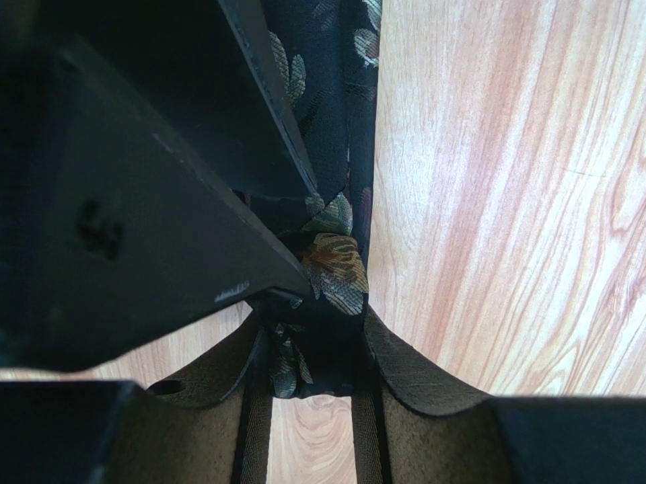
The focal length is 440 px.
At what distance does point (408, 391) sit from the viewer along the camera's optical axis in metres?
0.070

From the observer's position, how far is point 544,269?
15.1 centimetres

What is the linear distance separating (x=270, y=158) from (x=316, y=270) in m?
0.039

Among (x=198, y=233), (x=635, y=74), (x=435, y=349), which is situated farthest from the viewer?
(x=435, y=349)

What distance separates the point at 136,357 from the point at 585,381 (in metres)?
0.179

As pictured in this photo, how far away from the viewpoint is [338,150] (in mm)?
122

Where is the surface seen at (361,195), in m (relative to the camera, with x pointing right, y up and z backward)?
(0.011, 0.014, -0.133)

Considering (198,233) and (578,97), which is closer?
(198,233)

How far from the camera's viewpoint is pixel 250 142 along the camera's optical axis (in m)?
0.090

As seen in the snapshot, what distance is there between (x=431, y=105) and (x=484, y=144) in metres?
0.021

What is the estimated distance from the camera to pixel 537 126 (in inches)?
5.06

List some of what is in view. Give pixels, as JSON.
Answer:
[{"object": "tie", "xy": [335, 271]}]

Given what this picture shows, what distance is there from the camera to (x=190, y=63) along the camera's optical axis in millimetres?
70

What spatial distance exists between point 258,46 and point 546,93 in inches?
3.51

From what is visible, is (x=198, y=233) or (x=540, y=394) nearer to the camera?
(x=198, y=233)

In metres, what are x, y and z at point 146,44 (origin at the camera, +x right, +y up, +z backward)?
(-0.027, 0.030, -0.066)

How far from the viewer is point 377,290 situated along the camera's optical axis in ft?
0.506

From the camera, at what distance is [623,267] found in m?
0.151
